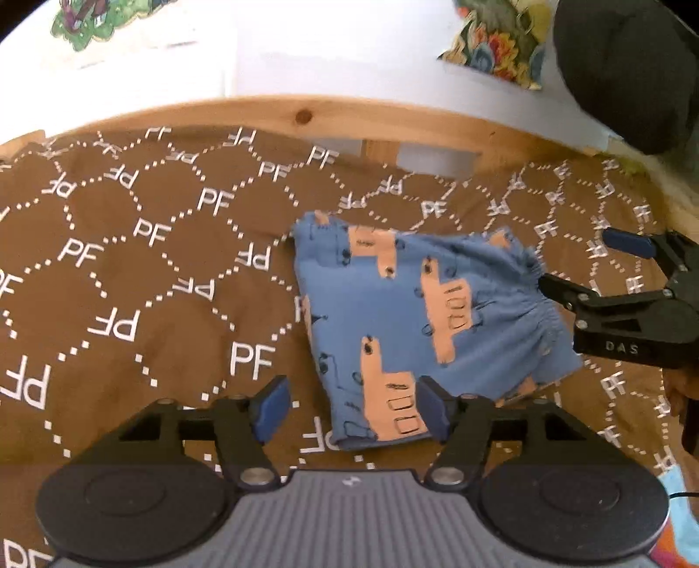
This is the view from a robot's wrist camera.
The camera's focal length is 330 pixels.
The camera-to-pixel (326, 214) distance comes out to 336 millimetres.
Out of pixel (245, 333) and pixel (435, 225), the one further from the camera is pixel (435, 225).
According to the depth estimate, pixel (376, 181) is 395 millimetres from the camera.
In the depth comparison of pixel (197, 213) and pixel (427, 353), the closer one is pixel (427, 353).
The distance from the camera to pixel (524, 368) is 216 millimetres.
